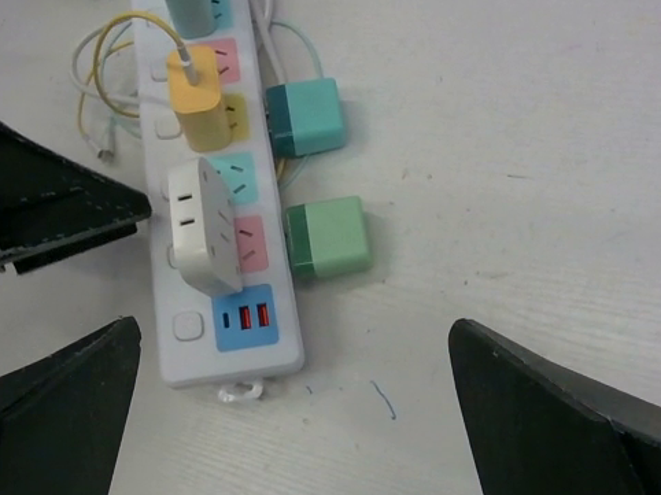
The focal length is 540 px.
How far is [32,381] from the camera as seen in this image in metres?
0.09

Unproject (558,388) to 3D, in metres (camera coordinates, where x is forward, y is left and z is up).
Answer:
(0.095, -0.040, -0.025)

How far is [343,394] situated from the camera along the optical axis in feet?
1.00

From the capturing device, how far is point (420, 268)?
0.31 m

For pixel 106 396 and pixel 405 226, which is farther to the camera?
pixel 405 226

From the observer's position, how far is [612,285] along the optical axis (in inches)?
10.82

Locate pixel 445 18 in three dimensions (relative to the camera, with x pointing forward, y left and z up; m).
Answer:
(0.356, -0.073, 0.147)

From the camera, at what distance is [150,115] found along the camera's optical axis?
0.33m

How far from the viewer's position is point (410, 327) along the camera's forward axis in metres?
0.30

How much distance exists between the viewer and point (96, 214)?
27.0cm

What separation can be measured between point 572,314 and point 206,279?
183mm

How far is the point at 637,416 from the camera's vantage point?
0.08m

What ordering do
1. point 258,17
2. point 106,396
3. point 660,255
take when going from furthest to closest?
point 258,17
point 660,255
point 106,396

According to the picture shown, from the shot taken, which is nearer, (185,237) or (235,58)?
(185,237)

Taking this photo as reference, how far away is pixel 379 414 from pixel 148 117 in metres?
0.22

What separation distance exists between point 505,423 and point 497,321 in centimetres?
18.3

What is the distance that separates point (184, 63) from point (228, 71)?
65 mm

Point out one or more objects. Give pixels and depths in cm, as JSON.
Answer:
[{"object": "white adapter", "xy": [200, 222], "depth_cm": 24.6}, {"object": "green cube plug", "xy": [327, 236], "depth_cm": 30.3}, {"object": "teal cube plug", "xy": [303, 117], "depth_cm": 33.0}, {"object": "yellow plug", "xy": [198, 96], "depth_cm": 28.7}]
